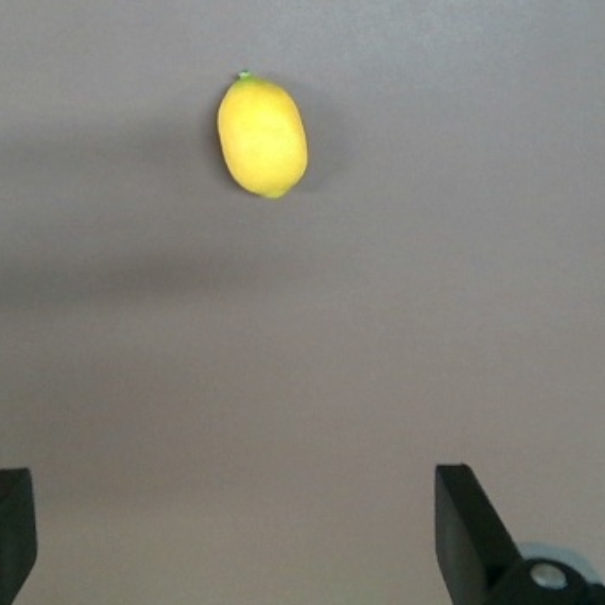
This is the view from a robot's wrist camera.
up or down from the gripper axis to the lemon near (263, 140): up
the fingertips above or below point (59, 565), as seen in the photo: above
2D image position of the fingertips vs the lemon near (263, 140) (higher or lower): lower
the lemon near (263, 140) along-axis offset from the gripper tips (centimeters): 33.0
